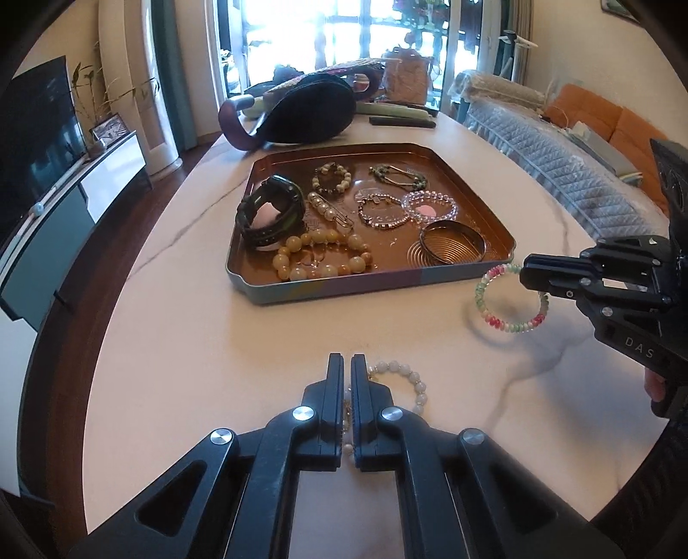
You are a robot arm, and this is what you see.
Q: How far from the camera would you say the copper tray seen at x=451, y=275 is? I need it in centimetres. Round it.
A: The depth is 19 cm.
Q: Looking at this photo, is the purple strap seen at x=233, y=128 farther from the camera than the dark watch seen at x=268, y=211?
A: yes
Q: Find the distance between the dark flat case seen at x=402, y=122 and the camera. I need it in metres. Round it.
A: I'd say 0.47 m.
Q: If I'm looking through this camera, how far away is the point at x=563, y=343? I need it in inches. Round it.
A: It's about 6 in away.
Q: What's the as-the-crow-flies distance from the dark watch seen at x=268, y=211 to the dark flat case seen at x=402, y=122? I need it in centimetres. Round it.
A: About 41 cm apart.
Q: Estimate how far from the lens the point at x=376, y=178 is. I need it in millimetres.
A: Somewhere near 300 mm.
